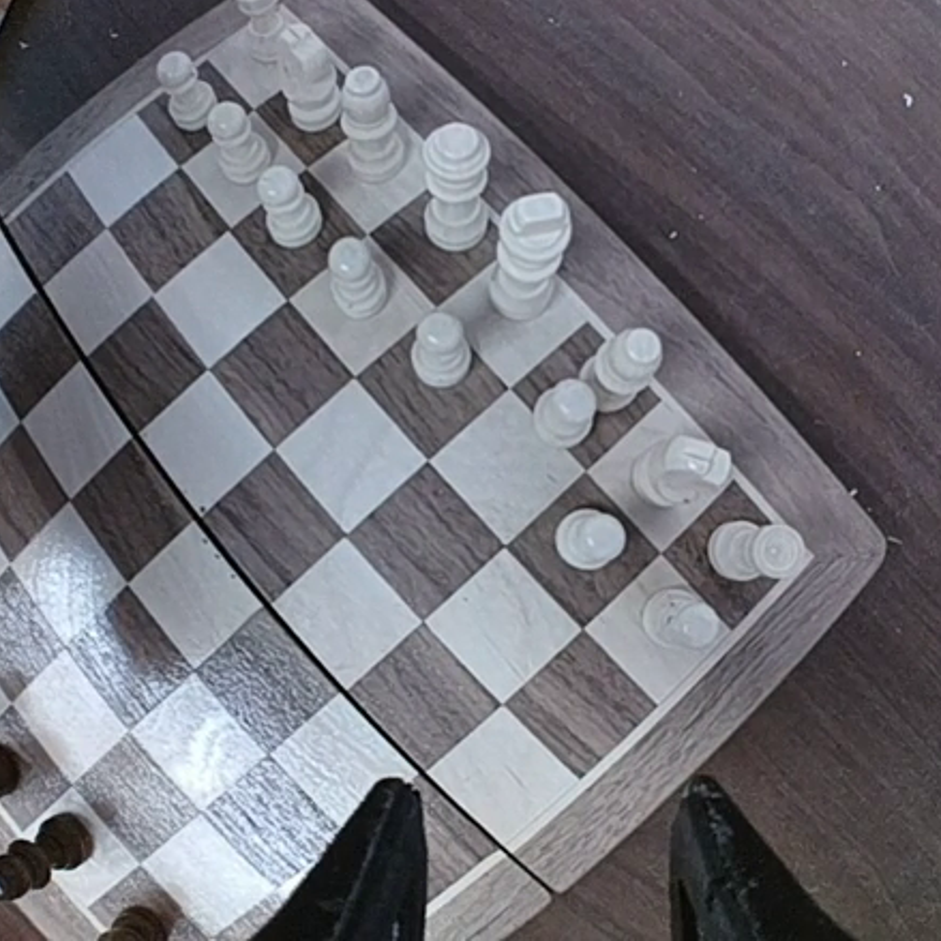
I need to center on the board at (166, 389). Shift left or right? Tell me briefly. Left, that's it.
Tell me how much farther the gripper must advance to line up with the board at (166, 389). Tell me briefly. About 11.3 centimetres along the axis.
